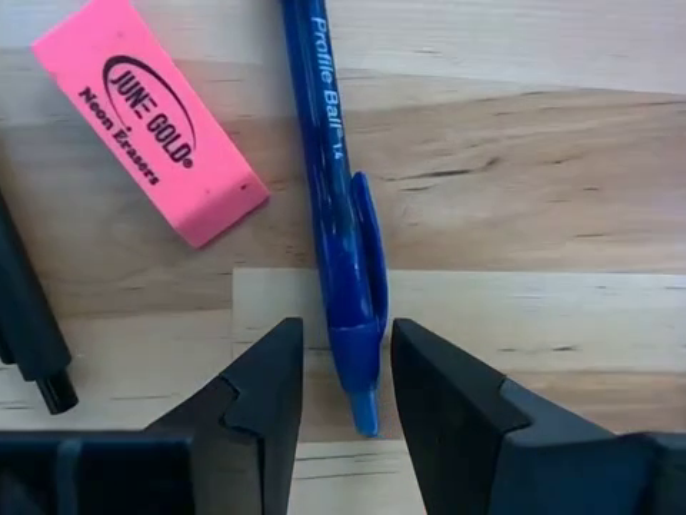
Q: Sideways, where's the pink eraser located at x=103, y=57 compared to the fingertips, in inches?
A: From here, 2.0 inches left.
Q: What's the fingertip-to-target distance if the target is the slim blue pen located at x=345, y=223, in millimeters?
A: Close to 30 millimeters.
